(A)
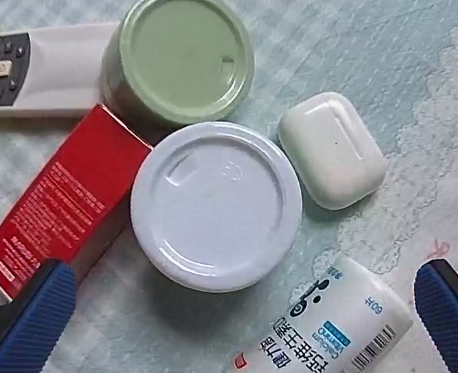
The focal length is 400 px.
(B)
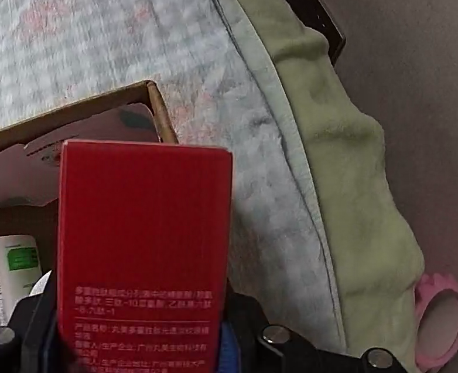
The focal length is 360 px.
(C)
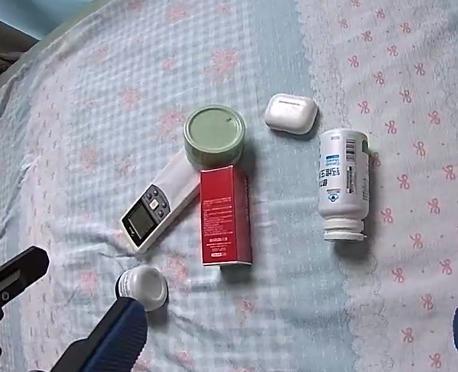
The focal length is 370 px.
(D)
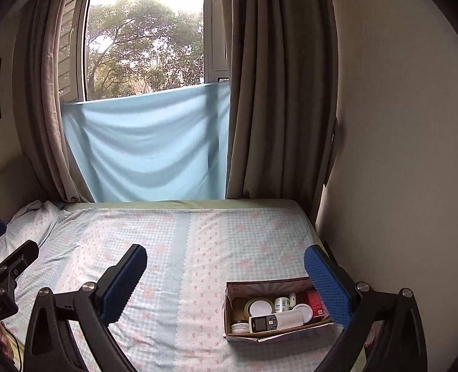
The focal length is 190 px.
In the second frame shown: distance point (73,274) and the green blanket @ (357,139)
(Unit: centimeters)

24.8 centimeters

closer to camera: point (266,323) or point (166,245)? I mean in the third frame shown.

Point (266,323)

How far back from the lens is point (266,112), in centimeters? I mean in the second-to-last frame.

40.8 centimeters

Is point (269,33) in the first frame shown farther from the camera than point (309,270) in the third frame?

Nope

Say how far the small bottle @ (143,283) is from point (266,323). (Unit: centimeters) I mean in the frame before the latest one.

15.1 centimeters

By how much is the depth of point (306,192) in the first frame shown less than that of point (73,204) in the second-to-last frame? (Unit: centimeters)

35.0 centimeters

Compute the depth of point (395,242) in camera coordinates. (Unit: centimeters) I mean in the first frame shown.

19.3 centimeters

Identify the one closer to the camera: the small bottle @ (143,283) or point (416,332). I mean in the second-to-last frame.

Point (416,332)

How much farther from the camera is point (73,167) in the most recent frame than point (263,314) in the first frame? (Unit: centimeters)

79.4 centimeters

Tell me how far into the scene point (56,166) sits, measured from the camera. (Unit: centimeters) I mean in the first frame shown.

17.2 centimeters

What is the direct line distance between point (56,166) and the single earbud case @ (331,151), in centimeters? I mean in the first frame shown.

12.9 centimeters

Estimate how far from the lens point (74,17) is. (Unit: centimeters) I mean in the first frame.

22.7 centimeters

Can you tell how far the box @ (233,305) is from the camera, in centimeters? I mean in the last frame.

50.8 centimeters

